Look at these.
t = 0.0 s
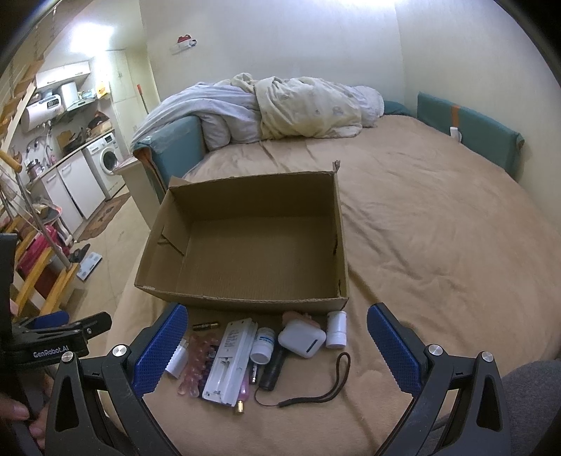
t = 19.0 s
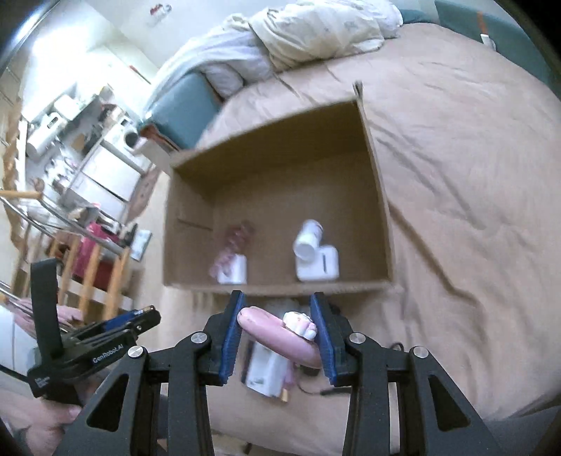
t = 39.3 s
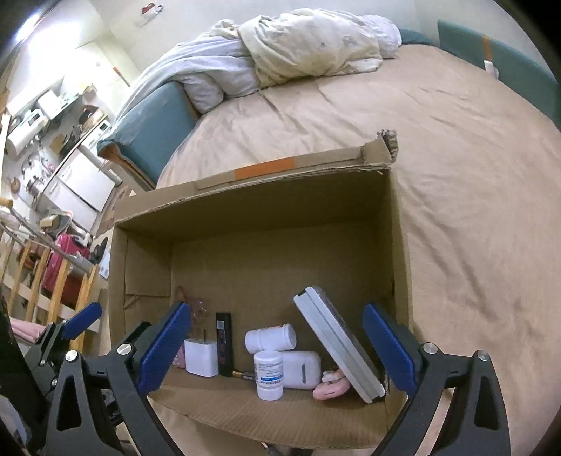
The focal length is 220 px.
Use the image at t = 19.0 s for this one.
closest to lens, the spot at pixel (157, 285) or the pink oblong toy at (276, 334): pink oblong toy at (276, 334)
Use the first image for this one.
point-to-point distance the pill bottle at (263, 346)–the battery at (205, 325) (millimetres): 105
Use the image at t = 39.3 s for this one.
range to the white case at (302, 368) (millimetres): 182
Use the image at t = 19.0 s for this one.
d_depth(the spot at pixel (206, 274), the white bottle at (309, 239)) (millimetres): 101
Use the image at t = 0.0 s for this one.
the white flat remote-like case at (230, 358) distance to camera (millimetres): 234
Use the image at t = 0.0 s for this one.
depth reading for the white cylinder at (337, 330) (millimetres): 253
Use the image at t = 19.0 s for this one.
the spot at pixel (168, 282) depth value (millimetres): 274
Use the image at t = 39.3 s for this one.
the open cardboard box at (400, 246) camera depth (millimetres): 108
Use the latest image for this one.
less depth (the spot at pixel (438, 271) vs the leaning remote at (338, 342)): leaning remote at (338, 342)
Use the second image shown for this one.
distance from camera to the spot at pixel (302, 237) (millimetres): 247
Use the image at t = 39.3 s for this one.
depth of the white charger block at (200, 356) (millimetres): 217
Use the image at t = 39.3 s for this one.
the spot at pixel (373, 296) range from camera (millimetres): 193
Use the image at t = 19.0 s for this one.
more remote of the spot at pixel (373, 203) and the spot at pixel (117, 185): spot at pixel (117, 185)
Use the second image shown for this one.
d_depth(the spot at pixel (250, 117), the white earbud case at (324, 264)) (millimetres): 329
